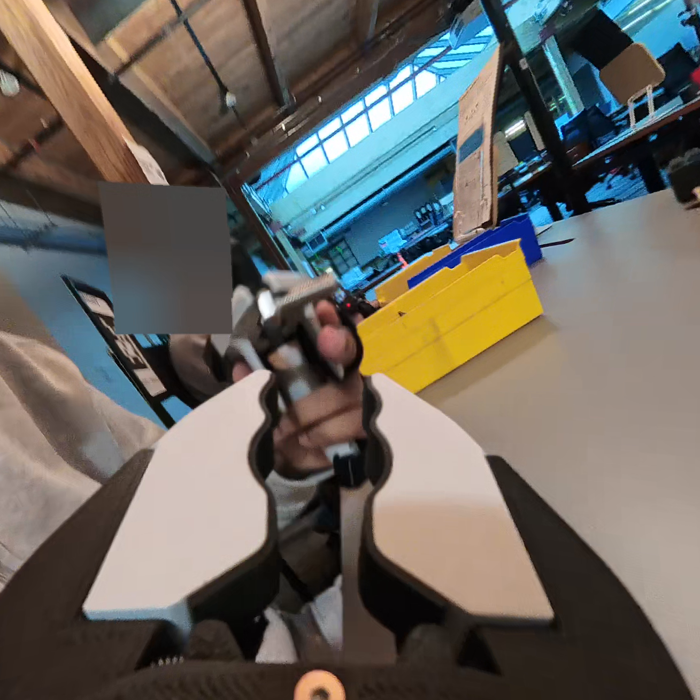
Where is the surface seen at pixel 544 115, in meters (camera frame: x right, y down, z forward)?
(0.660, -0.781, 1.656)

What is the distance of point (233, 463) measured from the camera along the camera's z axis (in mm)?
87

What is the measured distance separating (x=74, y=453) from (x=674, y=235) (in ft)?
2.415

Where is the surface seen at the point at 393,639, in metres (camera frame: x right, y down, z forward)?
(0.024, 0.169, 0.230)

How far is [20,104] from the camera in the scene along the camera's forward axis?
3398 mm

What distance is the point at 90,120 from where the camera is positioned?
6.235 ft

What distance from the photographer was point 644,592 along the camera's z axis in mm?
184

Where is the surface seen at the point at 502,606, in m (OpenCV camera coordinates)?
(0.023, 0.039, 0.062)

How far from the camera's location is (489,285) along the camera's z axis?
22.83 inches

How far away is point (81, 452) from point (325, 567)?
34.7 centimetres

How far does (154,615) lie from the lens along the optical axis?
56 mm

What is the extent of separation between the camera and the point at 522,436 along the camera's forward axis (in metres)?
0.357

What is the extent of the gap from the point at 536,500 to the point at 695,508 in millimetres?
189

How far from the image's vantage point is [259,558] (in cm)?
6.7

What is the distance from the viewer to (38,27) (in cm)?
182.1
